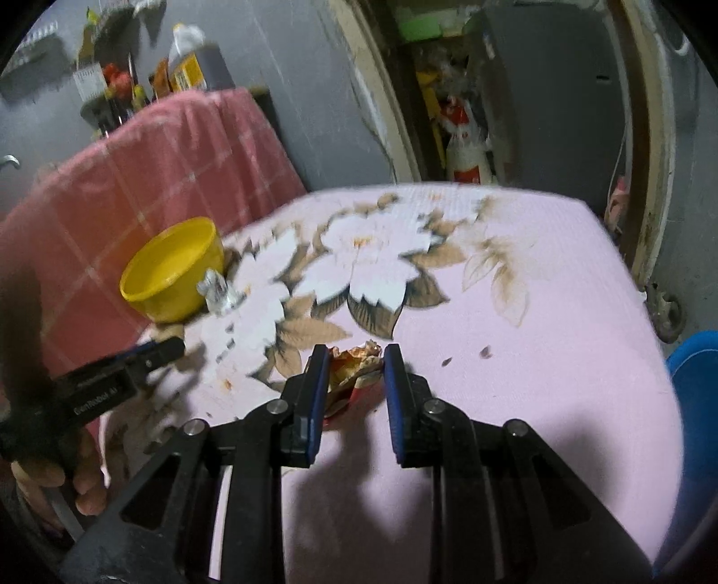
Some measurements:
- the spot at pixel (425,347) to the pink flowered cloth seen at (515,359) depth separation: 2.8cm
- the spot at pixel (371,73) depth: 43.9cm
- the spot at pixel (455,119) distance from lens: 114.3cm
